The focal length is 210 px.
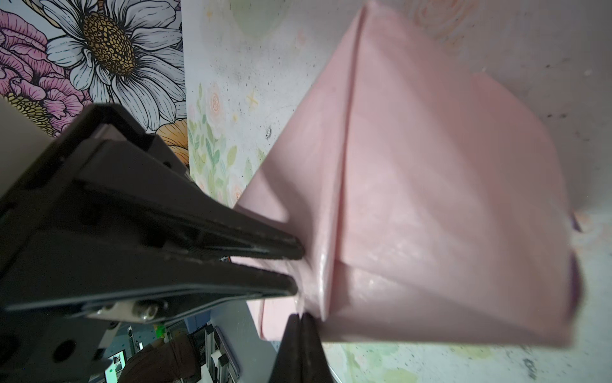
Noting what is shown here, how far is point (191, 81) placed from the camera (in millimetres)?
491

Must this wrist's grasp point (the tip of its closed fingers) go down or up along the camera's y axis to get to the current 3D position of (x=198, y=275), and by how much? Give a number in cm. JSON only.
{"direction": "up", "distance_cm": 2.9}

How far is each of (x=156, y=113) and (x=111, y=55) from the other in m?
0.131

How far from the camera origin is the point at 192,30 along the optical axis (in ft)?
1.424

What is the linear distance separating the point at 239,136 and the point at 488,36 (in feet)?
1.093

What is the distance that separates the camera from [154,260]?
0.066 m

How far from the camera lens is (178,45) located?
0.532 metres

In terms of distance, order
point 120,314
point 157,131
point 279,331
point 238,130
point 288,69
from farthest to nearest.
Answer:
point 157,131, point 238,130, point 288,69, point 279,331, point 120,314

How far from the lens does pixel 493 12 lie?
0.125 m

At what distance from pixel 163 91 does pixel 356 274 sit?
2.234ft

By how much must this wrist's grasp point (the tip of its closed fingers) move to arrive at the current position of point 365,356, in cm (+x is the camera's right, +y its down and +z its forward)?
(7.8, 11.9, 15.9)

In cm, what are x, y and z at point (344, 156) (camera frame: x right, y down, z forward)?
(1.2, -1.2, 6.0)

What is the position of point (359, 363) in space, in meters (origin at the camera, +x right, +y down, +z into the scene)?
(0.073, 0.185, 0.264)

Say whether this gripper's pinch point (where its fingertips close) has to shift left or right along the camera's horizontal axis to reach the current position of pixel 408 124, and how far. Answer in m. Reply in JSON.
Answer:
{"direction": "right", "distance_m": 0.027}

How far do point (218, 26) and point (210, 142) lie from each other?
204 millimetres

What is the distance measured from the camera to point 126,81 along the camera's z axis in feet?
1.648

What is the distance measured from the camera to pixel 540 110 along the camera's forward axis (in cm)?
11.9

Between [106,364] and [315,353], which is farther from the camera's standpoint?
[106,364]

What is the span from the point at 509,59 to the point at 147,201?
0.646ft

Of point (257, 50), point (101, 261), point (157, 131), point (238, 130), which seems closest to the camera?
point (101, 261)

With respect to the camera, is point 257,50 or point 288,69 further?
point 257,50

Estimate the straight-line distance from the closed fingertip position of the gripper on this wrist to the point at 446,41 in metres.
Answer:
0.188

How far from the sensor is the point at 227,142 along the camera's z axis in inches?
16.41

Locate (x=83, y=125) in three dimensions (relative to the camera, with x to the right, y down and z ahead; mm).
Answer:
(-93, -31, 92)

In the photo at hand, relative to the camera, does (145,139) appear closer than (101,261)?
No

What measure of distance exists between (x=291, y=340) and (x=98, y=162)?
9.0cm

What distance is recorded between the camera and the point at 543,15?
0.113 meters
